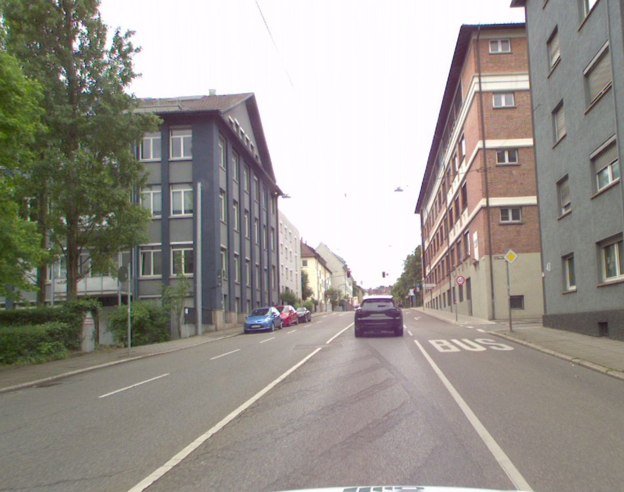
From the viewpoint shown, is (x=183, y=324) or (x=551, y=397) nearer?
(x=551, y=397)

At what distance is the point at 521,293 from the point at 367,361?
2136cm

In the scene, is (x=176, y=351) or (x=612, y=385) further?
(x=176, y=351)

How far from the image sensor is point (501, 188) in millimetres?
30997

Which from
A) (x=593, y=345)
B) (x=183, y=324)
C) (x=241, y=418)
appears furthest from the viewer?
(x=183, y=324)

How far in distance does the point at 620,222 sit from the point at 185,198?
26.9 m

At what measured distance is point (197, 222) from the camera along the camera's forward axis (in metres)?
33.4

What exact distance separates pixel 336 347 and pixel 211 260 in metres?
18.3

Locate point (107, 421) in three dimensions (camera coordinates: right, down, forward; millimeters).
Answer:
(-2749, 2401, 7189)

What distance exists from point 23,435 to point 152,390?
122 inches

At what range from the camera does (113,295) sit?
32.6m

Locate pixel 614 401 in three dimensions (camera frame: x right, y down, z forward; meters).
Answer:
(4.26, 2.14, 6.47)

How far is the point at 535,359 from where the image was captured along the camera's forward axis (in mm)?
11097

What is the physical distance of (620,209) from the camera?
12732mm

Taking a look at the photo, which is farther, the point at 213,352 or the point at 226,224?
the point at 226,224

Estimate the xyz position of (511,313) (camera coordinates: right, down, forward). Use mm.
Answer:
(12420, 4116, 29698)

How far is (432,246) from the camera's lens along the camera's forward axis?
206 feet

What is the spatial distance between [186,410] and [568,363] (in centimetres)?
788

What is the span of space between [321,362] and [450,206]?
3600cm

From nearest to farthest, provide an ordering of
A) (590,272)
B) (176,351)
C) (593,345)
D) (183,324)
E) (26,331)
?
(593,345), (590,272), (26,331), (176,351), (183,324)

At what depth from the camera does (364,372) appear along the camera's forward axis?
1020cm

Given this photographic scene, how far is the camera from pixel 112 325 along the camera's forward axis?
29903 mm

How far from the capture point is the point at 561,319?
1700cm
